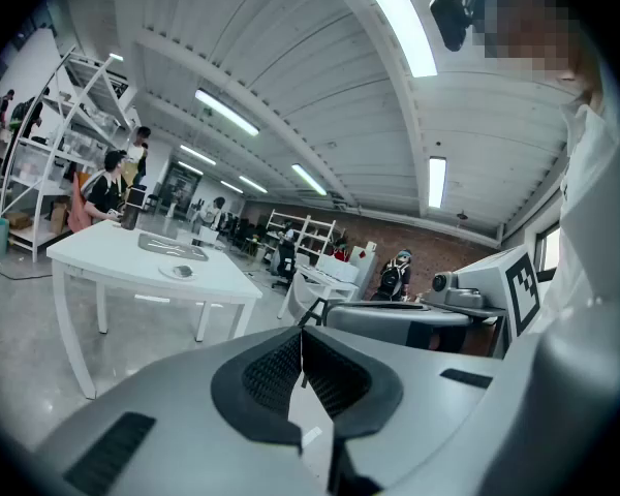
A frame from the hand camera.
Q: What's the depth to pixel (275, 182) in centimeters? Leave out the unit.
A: 533
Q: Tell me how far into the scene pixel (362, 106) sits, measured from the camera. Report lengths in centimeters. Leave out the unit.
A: 165
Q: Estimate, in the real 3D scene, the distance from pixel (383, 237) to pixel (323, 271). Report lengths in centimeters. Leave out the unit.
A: 252
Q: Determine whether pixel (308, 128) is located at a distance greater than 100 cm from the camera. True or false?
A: true
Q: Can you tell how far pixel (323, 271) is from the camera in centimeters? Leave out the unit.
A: 217
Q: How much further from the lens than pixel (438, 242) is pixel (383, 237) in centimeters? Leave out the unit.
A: 79
